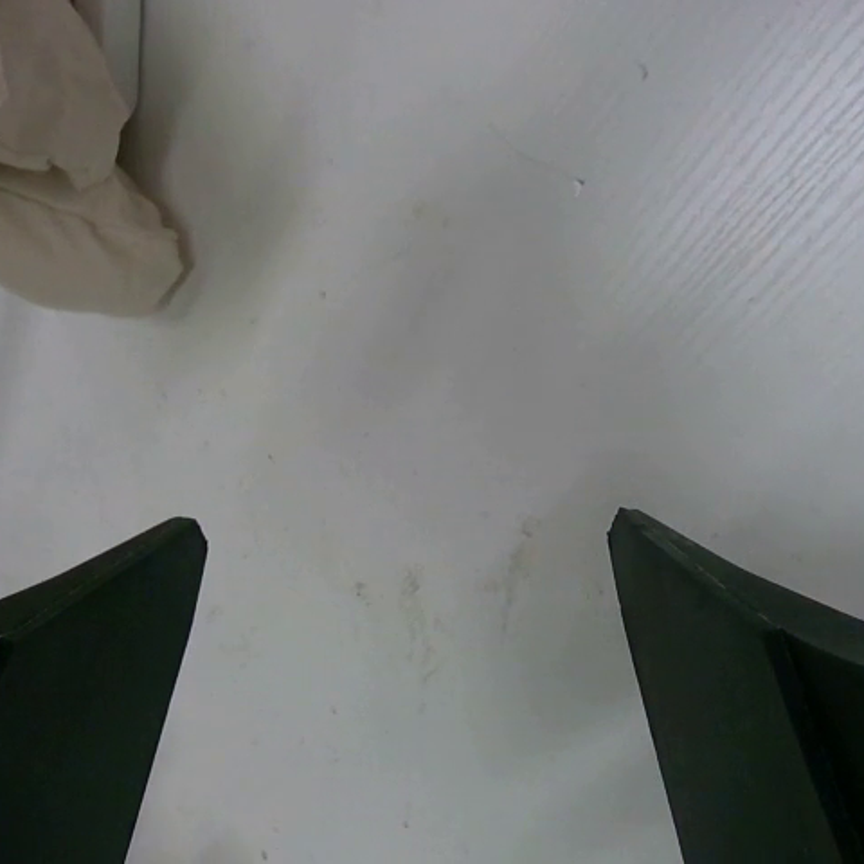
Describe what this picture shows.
Two dark gripper jaws reach over a scuffed whitish surface, with a piece of beige fabric-like material in the top left corner.
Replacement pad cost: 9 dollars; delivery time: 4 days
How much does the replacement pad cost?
9 dollars
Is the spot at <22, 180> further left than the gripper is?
yes
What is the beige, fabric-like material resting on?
A whitish, marked surface
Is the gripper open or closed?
The gripper is open, with a wide gap between its two jaws.
